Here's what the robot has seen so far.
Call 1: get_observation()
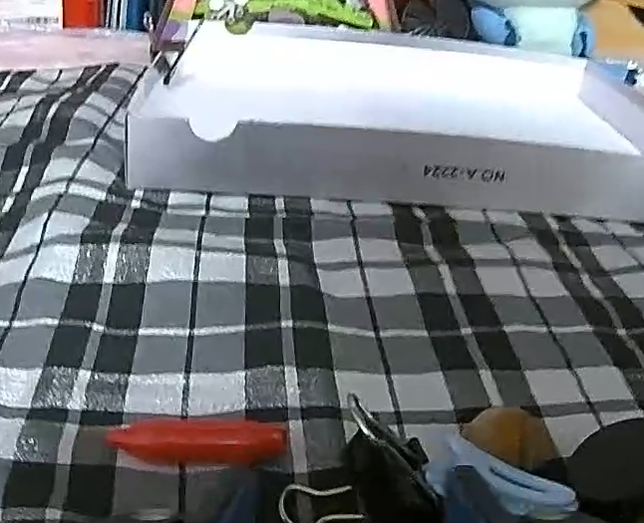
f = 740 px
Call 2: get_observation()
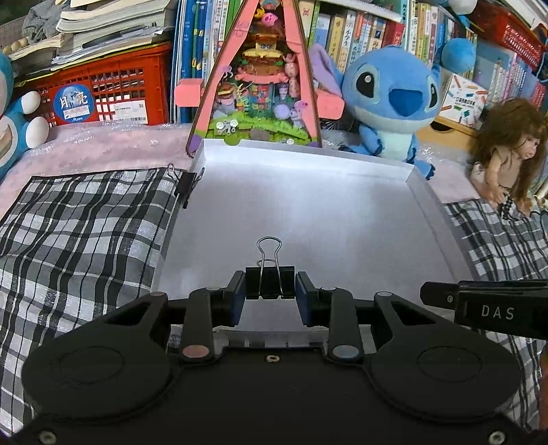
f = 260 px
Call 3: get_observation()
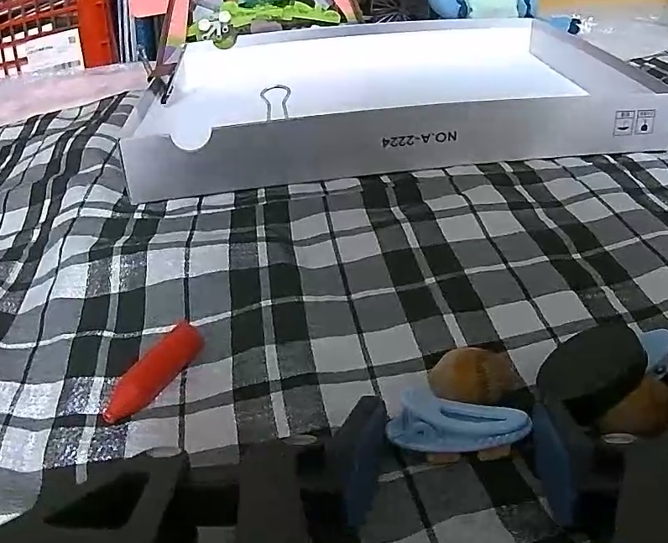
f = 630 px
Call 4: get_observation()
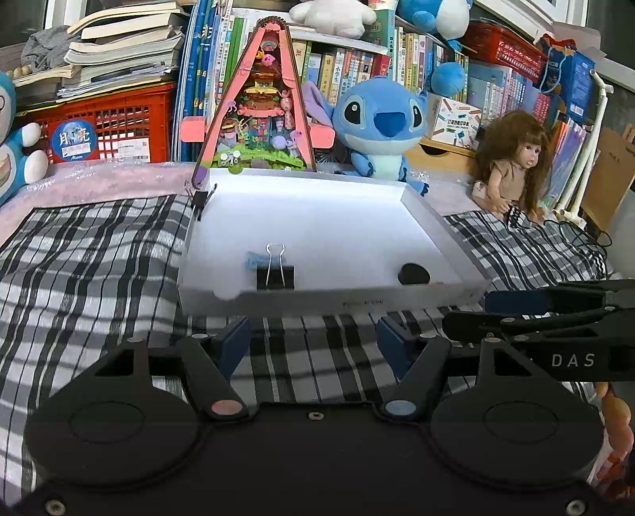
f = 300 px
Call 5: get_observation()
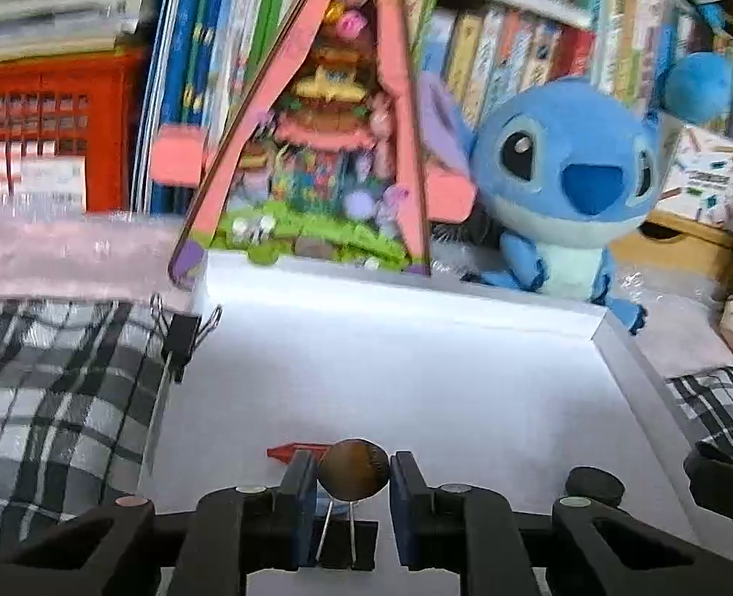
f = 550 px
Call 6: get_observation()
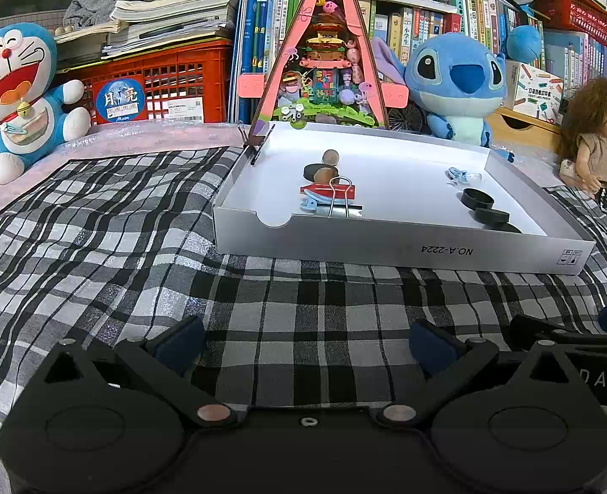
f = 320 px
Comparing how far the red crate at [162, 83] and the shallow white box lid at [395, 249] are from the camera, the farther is the red crate.
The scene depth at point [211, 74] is 0.406 m.
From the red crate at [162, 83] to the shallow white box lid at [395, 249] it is 0.447 m.
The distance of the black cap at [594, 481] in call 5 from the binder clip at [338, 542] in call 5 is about 0.149 m.
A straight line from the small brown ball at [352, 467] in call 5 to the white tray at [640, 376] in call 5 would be 0.273 m long.
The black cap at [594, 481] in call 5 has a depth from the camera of 0.269 m.
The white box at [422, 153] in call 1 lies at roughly 0.316 m from the camera.
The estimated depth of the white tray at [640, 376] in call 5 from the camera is 0.344 m.
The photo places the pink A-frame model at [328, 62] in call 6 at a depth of 0.342 m.
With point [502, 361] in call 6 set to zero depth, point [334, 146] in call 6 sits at 0.289 m.
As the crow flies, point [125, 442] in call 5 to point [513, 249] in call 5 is 0.304 m.
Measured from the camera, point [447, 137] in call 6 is 0.376 m away.
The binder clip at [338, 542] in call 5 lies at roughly 0.210 m from the camera.
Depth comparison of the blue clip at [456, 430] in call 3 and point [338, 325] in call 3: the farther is point [338, 325] in call 3.
